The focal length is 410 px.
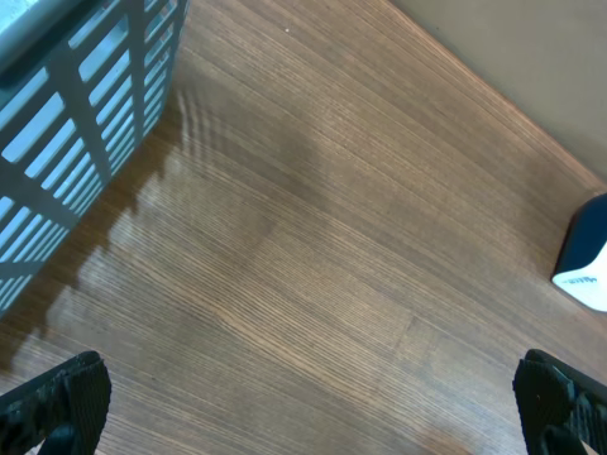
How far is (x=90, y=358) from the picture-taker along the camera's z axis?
9.0 cm

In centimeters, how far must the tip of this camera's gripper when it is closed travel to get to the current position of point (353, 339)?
29.5

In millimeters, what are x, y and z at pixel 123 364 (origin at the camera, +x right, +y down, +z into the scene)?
(-140, 107, 321)

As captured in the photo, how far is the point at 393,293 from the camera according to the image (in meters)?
0.398

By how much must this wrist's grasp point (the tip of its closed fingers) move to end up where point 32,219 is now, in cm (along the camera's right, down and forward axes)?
(-13.2, -3.8, 10.4)

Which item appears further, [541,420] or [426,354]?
[426,354]

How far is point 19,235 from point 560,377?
8.71 inches

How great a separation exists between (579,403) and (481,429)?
394 mm

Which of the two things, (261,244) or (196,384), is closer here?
(196,384)

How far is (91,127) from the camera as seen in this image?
191 millimetres

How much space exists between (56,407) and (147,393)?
0.901ft

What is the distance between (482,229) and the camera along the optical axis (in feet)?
1.440

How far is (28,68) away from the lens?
118mm

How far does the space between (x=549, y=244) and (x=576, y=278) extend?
5.0 cm

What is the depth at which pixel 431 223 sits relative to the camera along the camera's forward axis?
42.2 cm

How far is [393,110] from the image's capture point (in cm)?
42.9

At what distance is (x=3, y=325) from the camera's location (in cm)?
30.2

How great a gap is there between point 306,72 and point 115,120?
235 millimetres

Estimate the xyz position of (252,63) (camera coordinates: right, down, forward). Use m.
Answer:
(-0.048, -0.155, 0.390)

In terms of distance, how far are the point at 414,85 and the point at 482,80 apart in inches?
3.72

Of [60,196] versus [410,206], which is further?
[410,206]

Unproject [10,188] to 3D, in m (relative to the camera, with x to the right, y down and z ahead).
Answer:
(-0.109, -0.014, 0.155)

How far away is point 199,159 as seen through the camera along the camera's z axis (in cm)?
36.2

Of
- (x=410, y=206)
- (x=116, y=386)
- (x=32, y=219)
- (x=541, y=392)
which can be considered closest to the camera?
(x=541, y=392)

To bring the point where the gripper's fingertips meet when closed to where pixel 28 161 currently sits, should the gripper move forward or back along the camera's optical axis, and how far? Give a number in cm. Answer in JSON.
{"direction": "forward", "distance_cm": 5.8}

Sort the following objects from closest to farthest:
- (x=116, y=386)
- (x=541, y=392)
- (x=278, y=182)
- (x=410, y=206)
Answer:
(x=541, y=392) < (x=116, y=386) < (x=278, y=182) < (x=410, y=206)

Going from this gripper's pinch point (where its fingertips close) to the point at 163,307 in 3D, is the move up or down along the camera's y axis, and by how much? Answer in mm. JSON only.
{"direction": "down", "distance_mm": 31}
